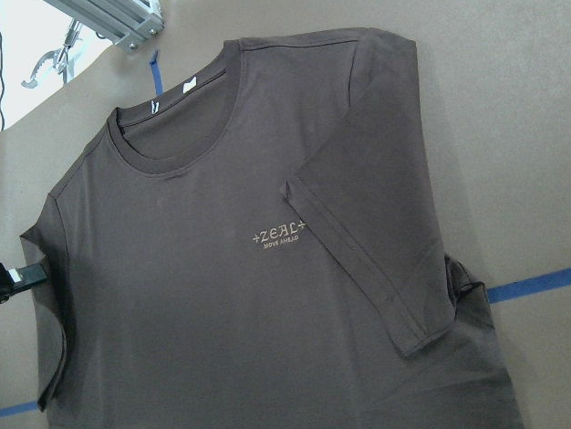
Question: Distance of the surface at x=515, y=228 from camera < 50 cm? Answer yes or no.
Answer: Yes

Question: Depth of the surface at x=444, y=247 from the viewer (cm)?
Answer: 31 cm

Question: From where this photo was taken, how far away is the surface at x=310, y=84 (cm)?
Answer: 38 cm

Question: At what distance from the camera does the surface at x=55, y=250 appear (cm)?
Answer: 53 cm

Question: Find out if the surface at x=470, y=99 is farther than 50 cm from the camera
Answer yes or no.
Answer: No

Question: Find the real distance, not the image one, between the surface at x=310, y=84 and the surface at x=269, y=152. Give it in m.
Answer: 0.07 m

